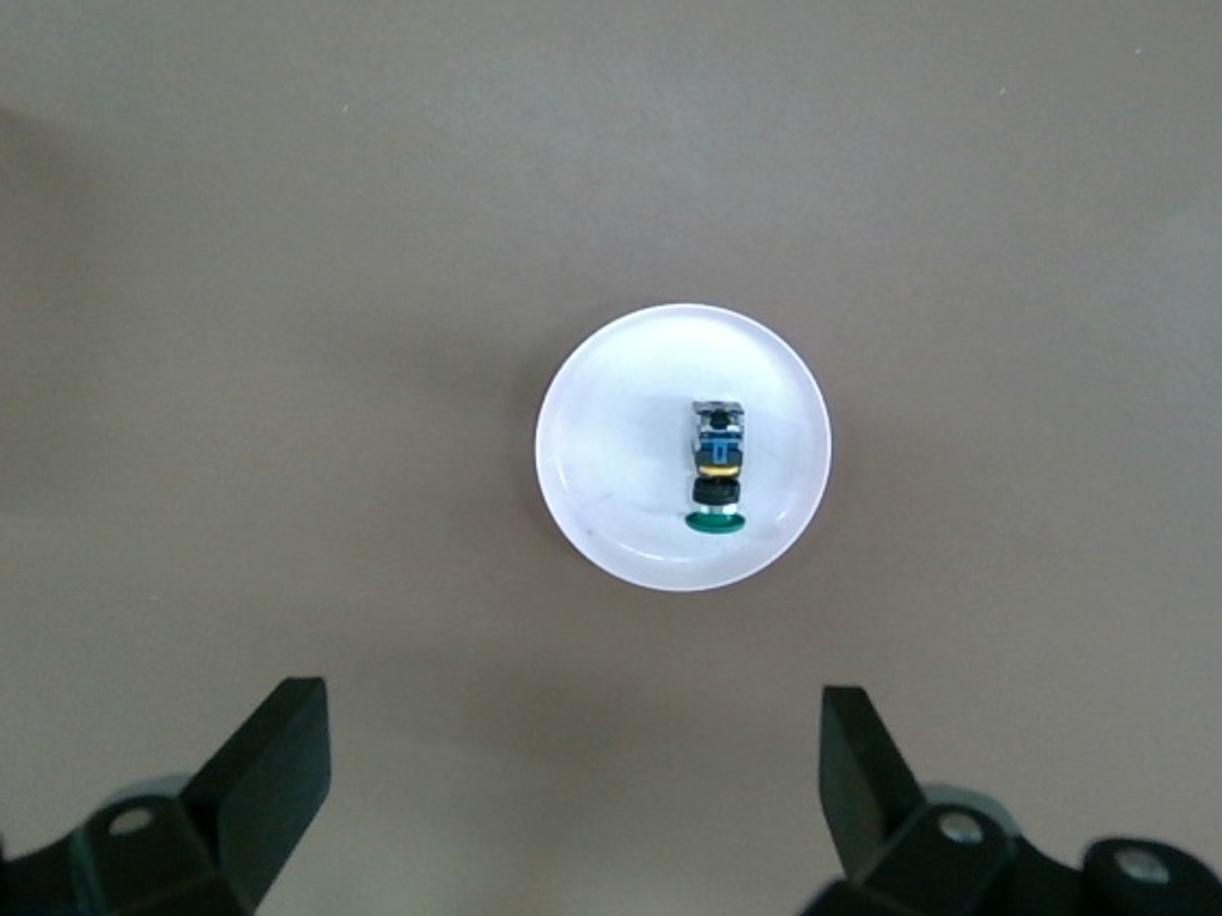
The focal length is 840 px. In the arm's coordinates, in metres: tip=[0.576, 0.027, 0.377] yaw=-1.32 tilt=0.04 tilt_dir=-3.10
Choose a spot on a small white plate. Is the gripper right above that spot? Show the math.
Small white plate: pixel (615, 433)
Spot straight below the gripper: (618, 401)
Error right in the picture: about -0.003 m
Error up in the picture: about -0.020 m
Picture right, in the arm's axes = (cos(yaw), sin(yaw)) = (cos(-1.32), sin(-1.32)) = (0.248, -0.969)
Picture up, in the arm's axes = (-sin(yaw), cos(yaw)) = (0.969, 0.248)
Move = error right * picture right + error up * picture up = -0.003 * (0.248, -0.969) + (-0.020) * (0.969, 0.248) = (-0.020, -0.002) m
New position = tip + move = (0.576, 0.027) + (-0.020, -0.002) = (0.556, 0.025) m
Length of the move = sqrt((-0.020)^2 + (-0.002)^2) = 0.02010 m
Lined up (within 0.02 m)? 0.02010 >= 0.02, so no
